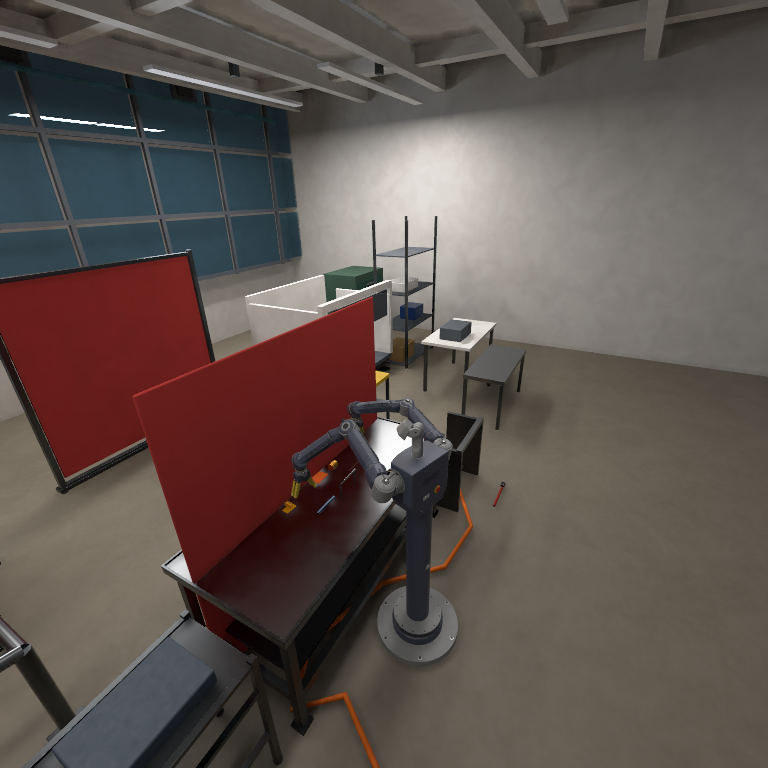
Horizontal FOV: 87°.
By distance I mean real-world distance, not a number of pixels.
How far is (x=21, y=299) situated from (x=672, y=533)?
5922 millimetres

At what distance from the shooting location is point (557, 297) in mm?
7132

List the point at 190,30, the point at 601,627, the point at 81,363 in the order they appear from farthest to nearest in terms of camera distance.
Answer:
the point at 190,30 > the point at 81,363 > the point at 601,627

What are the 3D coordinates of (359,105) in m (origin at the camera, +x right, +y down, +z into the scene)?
(-0.458, -5.202, 7.530)

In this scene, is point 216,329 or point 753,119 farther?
point 216,329

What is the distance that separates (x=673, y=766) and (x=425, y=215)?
7701 millimetres

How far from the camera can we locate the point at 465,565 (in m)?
3.150

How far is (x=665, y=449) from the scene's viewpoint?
448.1cm

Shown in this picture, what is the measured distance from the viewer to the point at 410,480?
6.636ft

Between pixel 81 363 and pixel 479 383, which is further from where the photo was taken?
pixel 479 383

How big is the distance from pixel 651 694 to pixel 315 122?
9539 millimetres

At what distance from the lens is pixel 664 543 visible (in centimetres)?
329.9

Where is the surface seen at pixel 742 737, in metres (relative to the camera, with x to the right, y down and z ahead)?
(1.892, 1.866, 2.127)

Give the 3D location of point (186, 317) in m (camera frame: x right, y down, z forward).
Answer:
(-2.407, -0.810, 4.912)

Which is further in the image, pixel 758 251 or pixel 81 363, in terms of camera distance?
pixel 758 251

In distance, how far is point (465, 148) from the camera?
6938 mm

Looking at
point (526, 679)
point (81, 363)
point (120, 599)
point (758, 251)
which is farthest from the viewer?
point (758, 251)

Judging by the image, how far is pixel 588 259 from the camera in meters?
6.677

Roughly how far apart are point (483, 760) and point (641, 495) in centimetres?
275.0

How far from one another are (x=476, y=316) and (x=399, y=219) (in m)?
2.457

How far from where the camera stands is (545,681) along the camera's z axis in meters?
2.392

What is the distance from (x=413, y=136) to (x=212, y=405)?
712.3 centimetres

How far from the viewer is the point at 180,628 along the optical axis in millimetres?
1889
